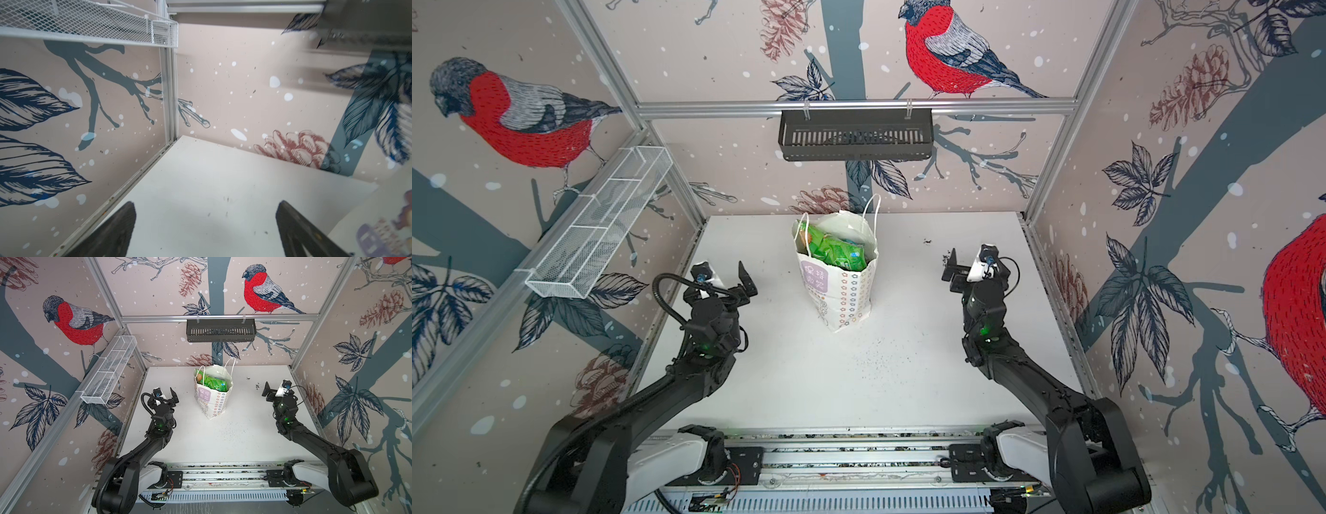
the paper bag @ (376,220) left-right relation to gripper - Right.
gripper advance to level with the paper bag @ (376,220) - 32 mm.
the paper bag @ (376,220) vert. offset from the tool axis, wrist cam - 67 mm down.
